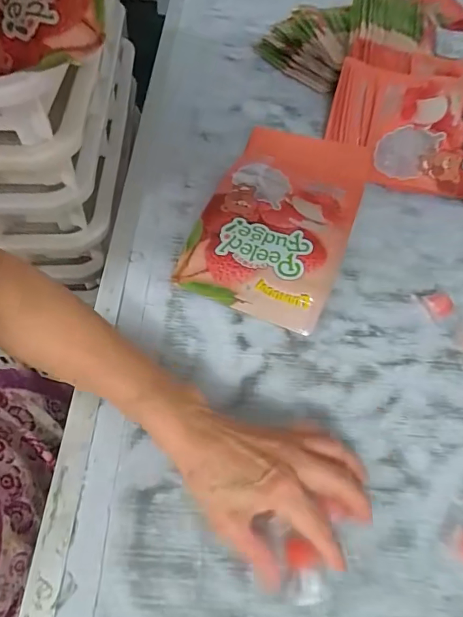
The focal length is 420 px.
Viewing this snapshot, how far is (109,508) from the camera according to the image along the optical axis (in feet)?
1.08

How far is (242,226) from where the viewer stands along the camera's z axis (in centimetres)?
46.3

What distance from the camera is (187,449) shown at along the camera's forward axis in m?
0.30

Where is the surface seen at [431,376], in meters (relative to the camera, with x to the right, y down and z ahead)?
(0.190, 0.065, 0.414)

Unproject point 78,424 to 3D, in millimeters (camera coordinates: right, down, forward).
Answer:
(-134, 101, 363)

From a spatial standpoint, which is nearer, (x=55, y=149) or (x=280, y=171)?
(x=55, y=149)

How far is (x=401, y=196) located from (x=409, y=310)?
171mm

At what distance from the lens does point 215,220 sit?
466mm

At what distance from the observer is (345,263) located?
478 mm

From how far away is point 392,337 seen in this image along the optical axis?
434mm

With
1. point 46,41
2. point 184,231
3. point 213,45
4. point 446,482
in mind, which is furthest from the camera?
point 213,45

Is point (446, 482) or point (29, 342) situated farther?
point (446, 482)

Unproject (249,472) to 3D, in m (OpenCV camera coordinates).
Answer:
(0.012, 0.113, 0.295)

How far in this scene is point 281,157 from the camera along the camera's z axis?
0.55 m

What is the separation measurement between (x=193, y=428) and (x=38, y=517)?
0.581 ft

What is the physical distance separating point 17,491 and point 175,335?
19.4 cm

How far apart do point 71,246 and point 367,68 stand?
1.508ft

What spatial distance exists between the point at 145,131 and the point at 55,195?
190mm

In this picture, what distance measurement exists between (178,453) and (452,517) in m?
0.23

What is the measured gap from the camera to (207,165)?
0.55m

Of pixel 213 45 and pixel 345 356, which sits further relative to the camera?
pixel 213 45

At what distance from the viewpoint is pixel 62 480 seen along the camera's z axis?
13.37 inches

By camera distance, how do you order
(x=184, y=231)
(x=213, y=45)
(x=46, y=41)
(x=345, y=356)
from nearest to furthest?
(x=46, y=41)
(x=345, y=356)
(x=184, y=231)
(x=213, y=45)
